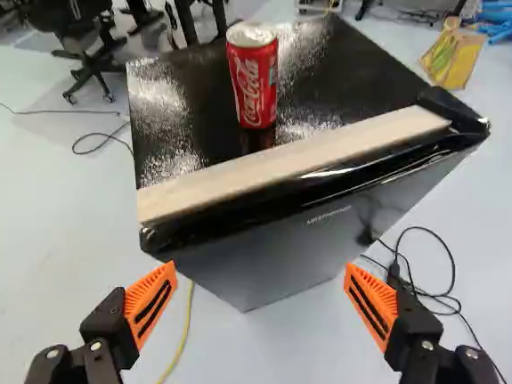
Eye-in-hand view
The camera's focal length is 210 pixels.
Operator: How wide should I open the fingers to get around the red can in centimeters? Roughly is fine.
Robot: 6 cm
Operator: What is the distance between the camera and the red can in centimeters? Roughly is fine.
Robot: 25 cm
